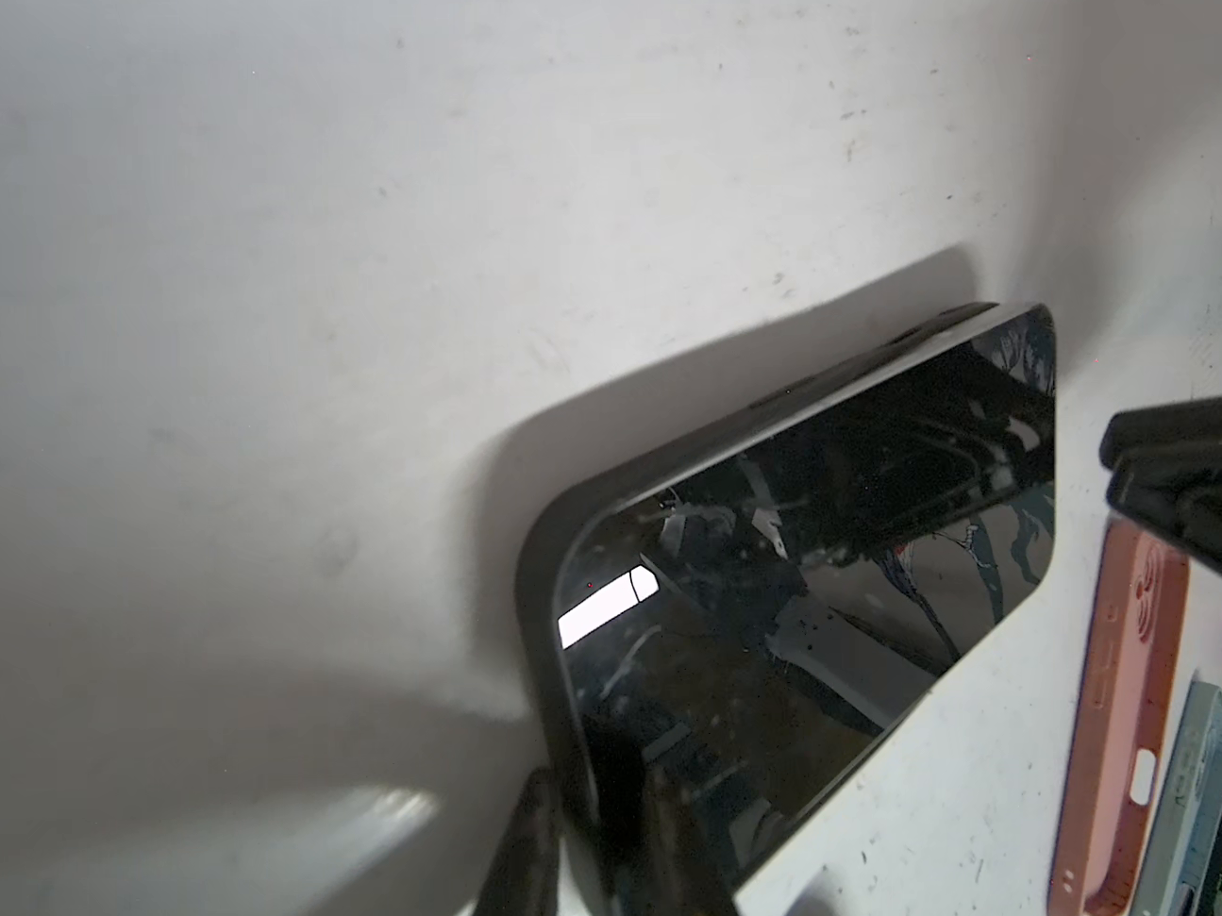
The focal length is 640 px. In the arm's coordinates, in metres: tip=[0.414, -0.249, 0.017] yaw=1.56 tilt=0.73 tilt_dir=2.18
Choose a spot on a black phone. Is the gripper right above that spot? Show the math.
Black phone: pixel (761, 584)
Spot straight below the gripper: (590, 802)
Gap right in the picture ≈ 0.028 m
Gap up in the picture ≈ 0.028 m
Picture right, in the arm's axes = (cos(yaw), sin(yaw)) = (cos(1.56), sin(1.56)) = (0.011, 1.000)
Picture up, in the arm's axes = (-sin(yaw), cos(yaw)) = (-1.000, 0.011)
Move = gap right · picture right + gap up · picture up = 0.028 · (0.011, 1.000) + 0.028 · (-1.000, 0.011) = (-0.028, 0.028) m
New position = tip + move = (0.414, -0.249) + (-0.028, 0.028) = (0.386, -0.221) m
Length of the move = √((-0.028)² + 0.028²) = 0.040 m
Lined up (within 0.02 m)? 0.040 ≥ 0.02, so no
